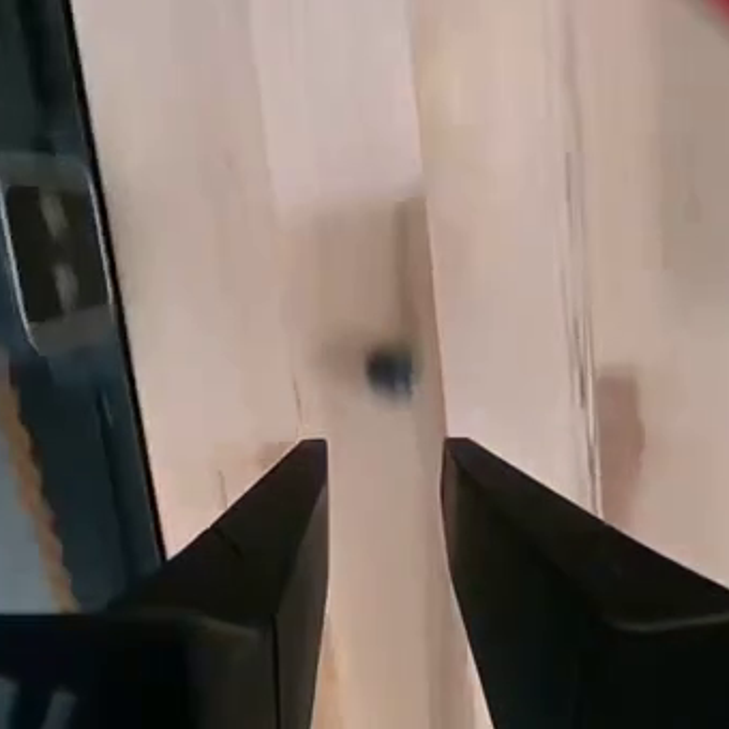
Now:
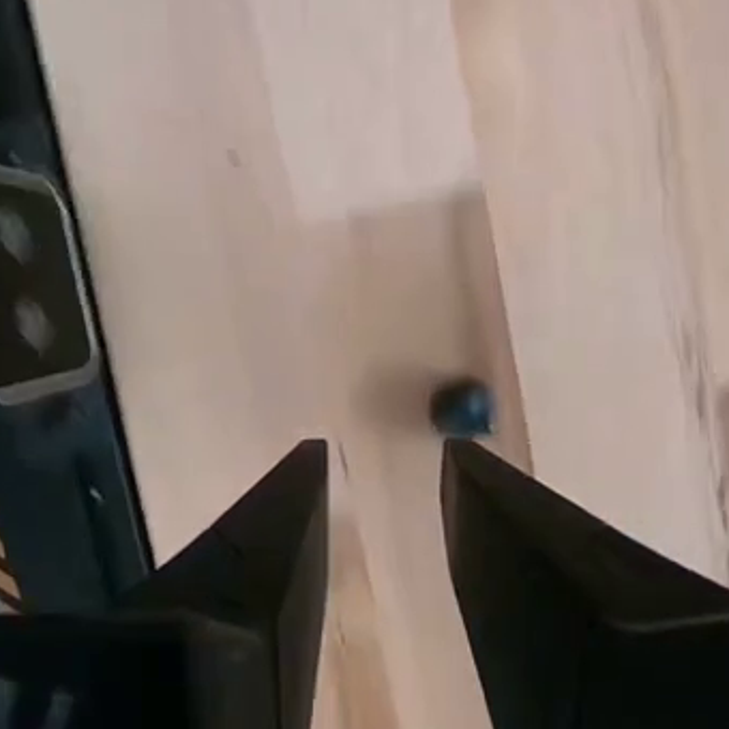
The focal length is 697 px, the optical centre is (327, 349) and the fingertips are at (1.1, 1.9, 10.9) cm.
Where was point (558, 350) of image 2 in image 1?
[472, 329]
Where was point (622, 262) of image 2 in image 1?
[531, 262]
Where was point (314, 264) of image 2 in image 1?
[286, 245]
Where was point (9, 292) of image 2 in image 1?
[49, 257]
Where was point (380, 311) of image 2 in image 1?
[334, 285]
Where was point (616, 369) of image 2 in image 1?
[518, 348]
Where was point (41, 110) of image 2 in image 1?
[78, 101]
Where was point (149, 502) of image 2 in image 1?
[144, 407]
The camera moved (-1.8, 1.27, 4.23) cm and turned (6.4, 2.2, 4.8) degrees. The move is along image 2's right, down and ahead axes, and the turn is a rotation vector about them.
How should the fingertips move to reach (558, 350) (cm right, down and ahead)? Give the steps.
Same point in image 1: (472, 329)
Lens distortion: small
With the camera's turn undone = (472, 329) rotated by (-6.4, -2.2, -4.8) degrees = (446, 396)
Parallax in x = 446 - 558 = -112 px
Pixels from centre = 446 - 327 = 119 px
Depth = (focal length * move right - pixels from centre * move ahead) / parallax = (697 * (-1.8) - 119 * 4.23) / (-112) = (-1254.6 - 503.37) / (-112) = -1757.97 / (-112) = 15.7 cm
Right of the camera = (x - centre x) * depth / focal length = (558 - 327) * 15.7 / 697 = 5.2 cm
Down from the camera = (y - centre y) * depth / focal length = (350 - 349) * 15.7 / 697 = 0.0 cm
From the fingertips = (right, down, depth) - fingertips = (5.2, 0.0, 15.7) - (1.1, 1.9, 10.9) = (4.1, -1.9, 4.8) cm
Between the fingers? no
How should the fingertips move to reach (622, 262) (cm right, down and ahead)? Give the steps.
Same point in image 1: (531, 262)
Lens distortion: small
With the camera's turn undone = (531, 262) rotated by (-6.4, -2.2, -4.8) degrees = (496, 325)
Parallax in x = 496 - 622 = -126 px
Pixels from centre = 496 - 327 = 169 px
Depth = (focal length * move right - pixels from centre * move ahead) / parallax = (697 * (-1.8) - 169 * 4.23) / (-126) = (-1254.6 - 714.87) / (-126) = -1969.47 / (-126) = 15.6 cm
Right of the camera = (x - centre x) * depth / focal length = (622 - 327) * 15.6 / 697 = 6.6 cm
Down from the camera = (y - centre y) * depth / focal length = (262 - 349) * 15.6 / 697 = -1.9 cm
From the fingertips = (right, down, depth) - fingertips = (6.6, -1.9, 15.6) - (1.1, 1.9, 10.9) = (5.5, -3.8, 4.7) cm
Between the fingers? no
